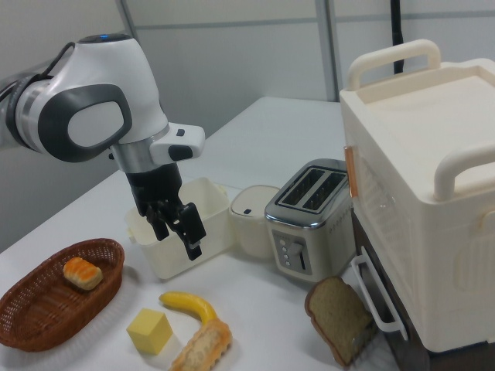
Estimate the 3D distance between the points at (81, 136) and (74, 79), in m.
0.07
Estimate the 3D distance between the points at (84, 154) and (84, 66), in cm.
10.6
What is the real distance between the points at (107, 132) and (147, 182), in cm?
11.8
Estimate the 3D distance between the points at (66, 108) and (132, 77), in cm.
9.6
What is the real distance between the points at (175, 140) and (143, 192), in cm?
9.5
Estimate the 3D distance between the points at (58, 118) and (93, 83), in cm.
6.3
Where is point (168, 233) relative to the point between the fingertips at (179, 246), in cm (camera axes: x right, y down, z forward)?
-2.5, -1.8, 3.3
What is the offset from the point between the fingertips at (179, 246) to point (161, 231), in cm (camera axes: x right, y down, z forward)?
-3.4, -2.3, 2.1
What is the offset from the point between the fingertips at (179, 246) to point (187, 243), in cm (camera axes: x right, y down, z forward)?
2.1, -1.4, -6.5
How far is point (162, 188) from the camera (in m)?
0.68
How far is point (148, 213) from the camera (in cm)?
74.9
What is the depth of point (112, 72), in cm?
57.4
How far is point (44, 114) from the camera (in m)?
0.53
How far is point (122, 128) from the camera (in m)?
0.59
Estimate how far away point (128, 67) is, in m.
0.58
